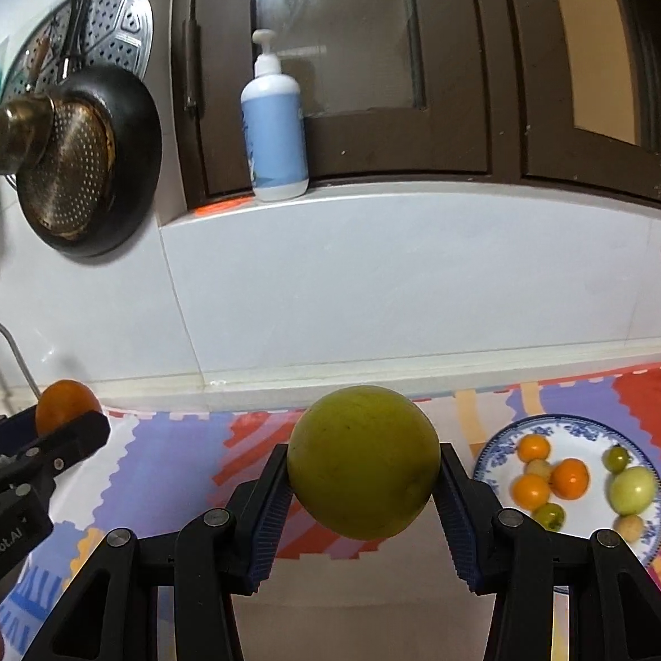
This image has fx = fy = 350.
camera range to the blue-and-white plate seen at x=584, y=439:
0.33 m.
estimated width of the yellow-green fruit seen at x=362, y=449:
0.04 m.
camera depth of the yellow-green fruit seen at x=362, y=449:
0.09 m.
